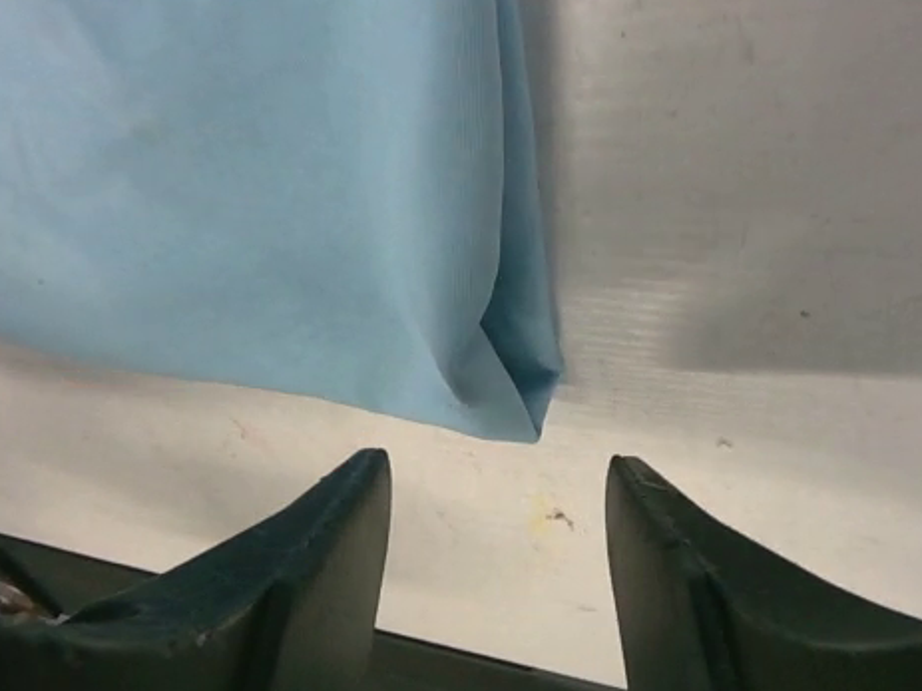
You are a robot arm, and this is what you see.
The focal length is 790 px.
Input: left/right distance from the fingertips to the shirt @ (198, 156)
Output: left: 5.5 cm
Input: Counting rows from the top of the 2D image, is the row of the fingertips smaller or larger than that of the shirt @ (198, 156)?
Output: larger
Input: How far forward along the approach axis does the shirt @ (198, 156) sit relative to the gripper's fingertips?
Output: 3.9 cm
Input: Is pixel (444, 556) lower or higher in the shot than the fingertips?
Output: lower
